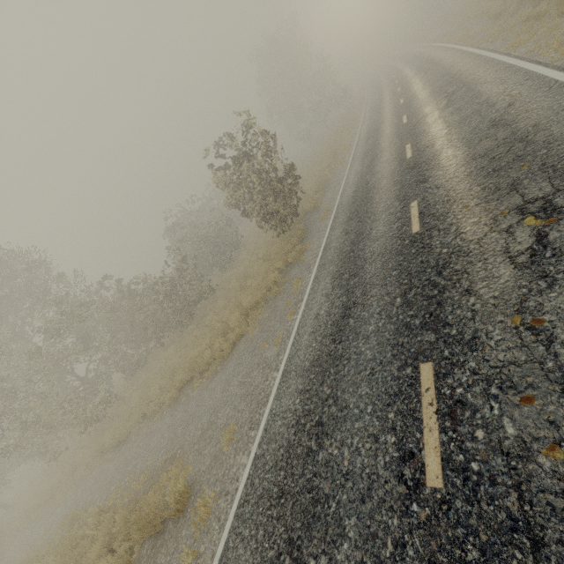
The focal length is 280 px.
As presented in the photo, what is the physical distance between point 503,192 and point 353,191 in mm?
7448

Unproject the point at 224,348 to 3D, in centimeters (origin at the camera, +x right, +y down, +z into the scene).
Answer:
(-230, 265, 1122)

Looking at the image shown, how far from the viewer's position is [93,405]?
52.9 feet

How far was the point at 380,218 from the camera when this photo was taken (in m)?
8.32

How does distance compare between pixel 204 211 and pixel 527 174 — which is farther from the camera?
pixel 204 211

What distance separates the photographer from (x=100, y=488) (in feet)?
38.0

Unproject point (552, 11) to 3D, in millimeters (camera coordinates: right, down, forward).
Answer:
(9548, -9548, 9969)

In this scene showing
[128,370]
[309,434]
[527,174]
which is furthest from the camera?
[128,370]

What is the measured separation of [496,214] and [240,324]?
950 cm

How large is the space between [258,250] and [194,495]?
13.8m

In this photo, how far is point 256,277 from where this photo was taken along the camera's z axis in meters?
15.0

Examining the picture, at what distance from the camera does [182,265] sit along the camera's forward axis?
1838 centimetres

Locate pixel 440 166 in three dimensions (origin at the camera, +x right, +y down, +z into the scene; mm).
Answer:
(4349, -3186, 7754)

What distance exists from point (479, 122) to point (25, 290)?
23195 mm

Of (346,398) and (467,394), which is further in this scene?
(346,398)

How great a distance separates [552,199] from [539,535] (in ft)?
14.5

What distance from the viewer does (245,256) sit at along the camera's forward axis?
21359mm

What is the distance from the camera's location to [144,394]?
48.1ft

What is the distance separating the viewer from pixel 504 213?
480 centimetres

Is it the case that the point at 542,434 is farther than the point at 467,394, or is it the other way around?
the point at 467,394

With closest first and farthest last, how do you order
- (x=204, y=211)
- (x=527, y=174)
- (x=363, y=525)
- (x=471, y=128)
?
(x=363, y=525)
(x=527, y=174)
(x=471, y=128)
(x=204, y=211)

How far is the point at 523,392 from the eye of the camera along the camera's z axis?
9.57ft
